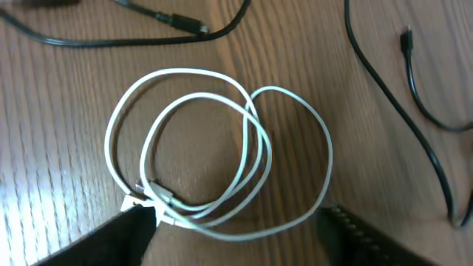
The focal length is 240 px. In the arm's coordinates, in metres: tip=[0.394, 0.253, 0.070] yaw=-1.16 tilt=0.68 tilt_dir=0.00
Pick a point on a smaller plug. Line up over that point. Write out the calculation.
Smaller plug: pixel (406, 36)
Spot straight below the gripper: (202, 197)
Gap right in the picture ≈ 0.207 m
Gap up in the picture ≈ 0.159 m
Picture right, in the arm's axes = (cos(yaw), sin(yaw)) = (cos(-1.16), sin(-1.16)) = (0.399, -0.917)
Picture up, in the arm's axes = (-sin(yaw), cos(yaw)) = (0.917, 0.399)
Move = gap right × picture right + gap up × picture up = 0.207 × (0.399, -0.917) + 0.159 × (0.917, 0.399) = (0.228, -0.126) m
Target = tip + move = (0.394, 0.253) + (0.228, -0.126) = (0.622, 0.127) m
Distance to move = √(0.228² + (-0.126)²) = 0.260 m
Lined up before moving (within 0.02 m)? 0.260 ≥ 0.02, so no
